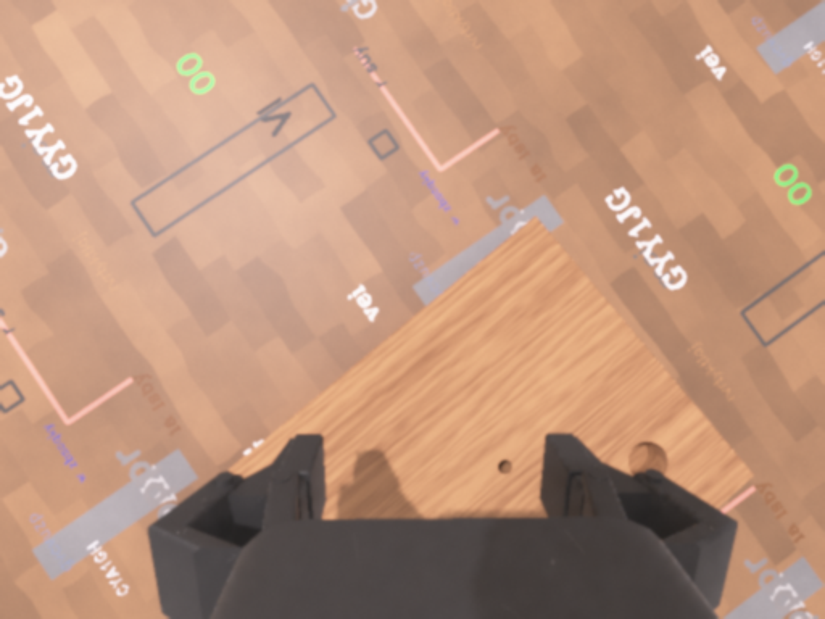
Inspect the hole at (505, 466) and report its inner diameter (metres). 0.006 metres
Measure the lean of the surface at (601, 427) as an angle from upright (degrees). 90 degrees
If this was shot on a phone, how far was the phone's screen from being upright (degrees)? 87 degrees
